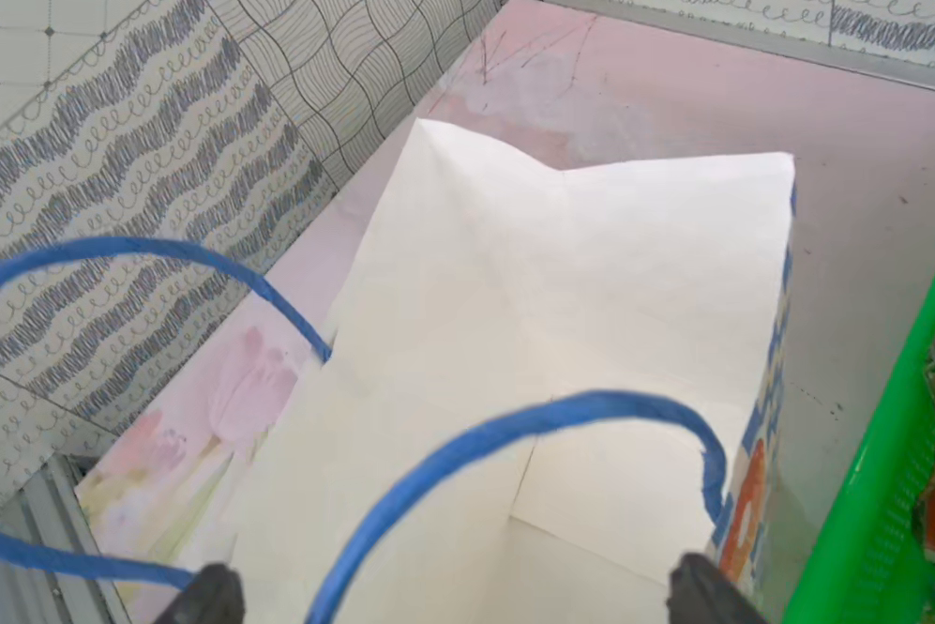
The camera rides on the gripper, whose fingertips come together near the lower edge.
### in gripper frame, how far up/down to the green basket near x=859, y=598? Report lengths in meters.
0.186 m down

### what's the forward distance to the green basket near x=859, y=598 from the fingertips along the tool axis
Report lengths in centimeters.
approximately 13.0 cm

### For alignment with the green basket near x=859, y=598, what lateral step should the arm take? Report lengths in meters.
0.191 m right

